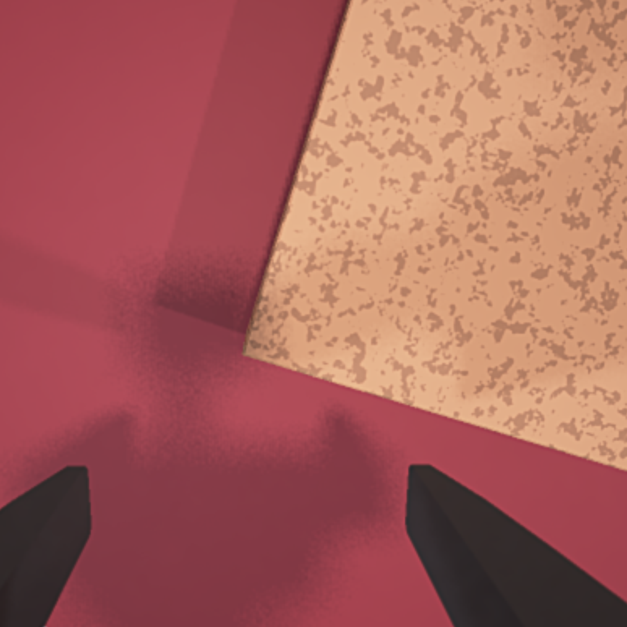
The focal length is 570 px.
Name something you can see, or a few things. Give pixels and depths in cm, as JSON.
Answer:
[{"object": "box", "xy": [512, 170], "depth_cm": 19.2}]

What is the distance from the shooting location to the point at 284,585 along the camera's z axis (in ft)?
0.82

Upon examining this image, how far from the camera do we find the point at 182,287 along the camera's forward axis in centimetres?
23.1

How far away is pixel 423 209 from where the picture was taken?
19.1 centimetres

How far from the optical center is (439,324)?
19.6cm

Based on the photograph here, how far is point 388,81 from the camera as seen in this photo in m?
0.18

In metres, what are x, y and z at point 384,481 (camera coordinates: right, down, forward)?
(0.031, 0.073, 0.249)

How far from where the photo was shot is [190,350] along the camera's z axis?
234 mm

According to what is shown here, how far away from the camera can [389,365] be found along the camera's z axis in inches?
7.71

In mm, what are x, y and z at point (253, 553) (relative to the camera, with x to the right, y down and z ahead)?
(-26, 107, 247)

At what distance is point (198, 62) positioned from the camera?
0.22 m

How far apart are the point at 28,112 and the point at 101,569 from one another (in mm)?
195
